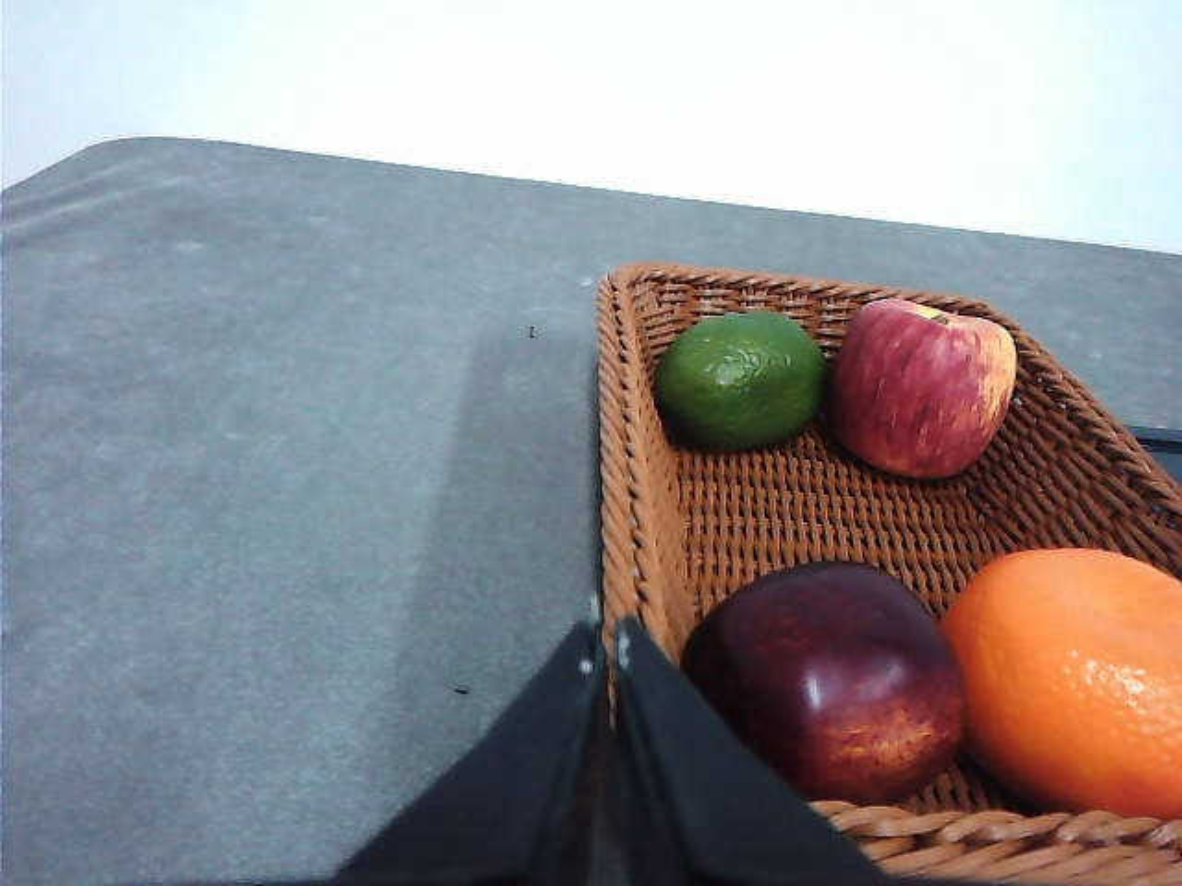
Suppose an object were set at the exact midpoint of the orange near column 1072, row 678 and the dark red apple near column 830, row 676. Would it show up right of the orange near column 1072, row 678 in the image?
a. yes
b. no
b. no
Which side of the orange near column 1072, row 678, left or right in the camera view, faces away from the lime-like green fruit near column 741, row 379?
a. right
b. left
a. right
